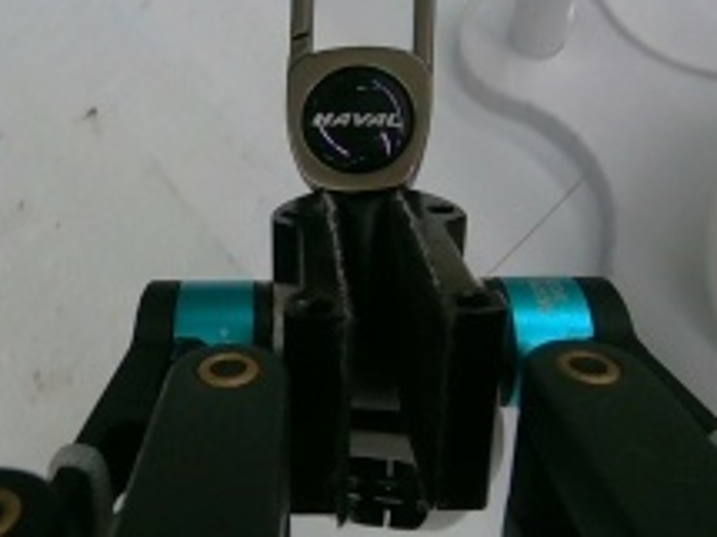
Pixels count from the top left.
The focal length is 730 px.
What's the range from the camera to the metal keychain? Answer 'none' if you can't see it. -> 12.1 cm
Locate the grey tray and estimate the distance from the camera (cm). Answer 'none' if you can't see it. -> none
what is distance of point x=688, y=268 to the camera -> 25.0 cm
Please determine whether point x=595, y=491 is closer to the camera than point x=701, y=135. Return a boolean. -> true
